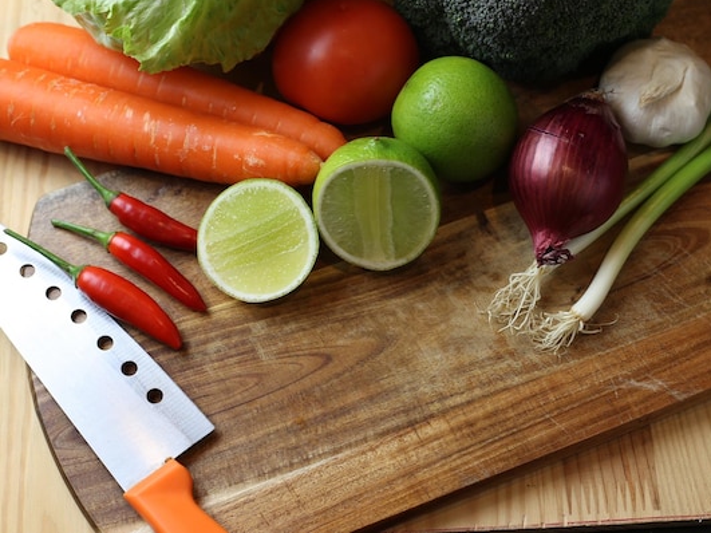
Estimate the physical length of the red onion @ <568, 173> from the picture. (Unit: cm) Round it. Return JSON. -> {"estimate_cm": 8}
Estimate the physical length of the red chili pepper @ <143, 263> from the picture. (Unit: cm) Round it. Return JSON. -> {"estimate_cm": 7}
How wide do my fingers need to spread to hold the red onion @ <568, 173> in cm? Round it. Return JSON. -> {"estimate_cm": 5}
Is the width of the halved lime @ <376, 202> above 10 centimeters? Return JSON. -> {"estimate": false}
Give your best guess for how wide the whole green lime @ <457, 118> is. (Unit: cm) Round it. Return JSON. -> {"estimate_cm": 5}
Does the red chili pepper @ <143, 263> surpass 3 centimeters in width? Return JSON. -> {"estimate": false}
